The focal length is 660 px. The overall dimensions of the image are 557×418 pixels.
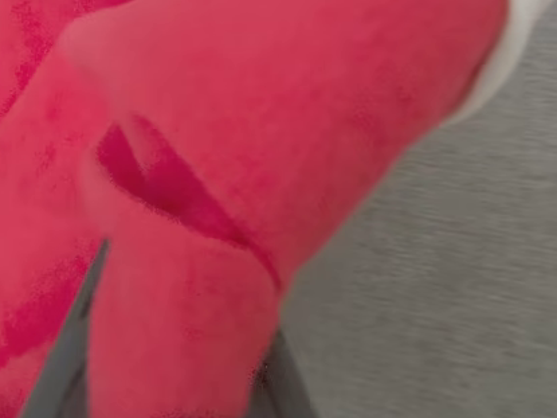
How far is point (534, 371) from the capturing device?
0.636ft

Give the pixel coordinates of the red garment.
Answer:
[262,36]

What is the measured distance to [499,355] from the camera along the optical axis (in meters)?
0.20

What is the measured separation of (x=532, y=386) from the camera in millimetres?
194

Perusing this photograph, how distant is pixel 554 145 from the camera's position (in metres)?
0.20

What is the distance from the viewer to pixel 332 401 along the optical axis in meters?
0.20

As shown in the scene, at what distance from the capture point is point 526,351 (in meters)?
0.20
